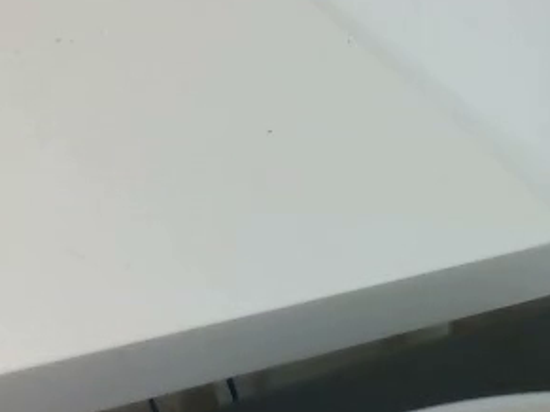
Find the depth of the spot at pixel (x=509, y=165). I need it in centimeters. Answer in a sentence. The z-distance from the camera to the spot at pixel (x=509, y=165) is 56.3 centimeters.
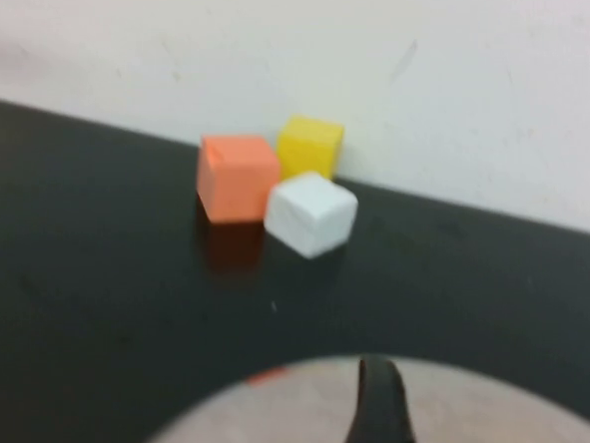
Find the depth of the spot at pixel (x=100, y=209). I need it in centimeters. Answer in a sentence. The z-distance from the camera to the spot at pixel (x=100, y=209) is 32.4 centimeters.
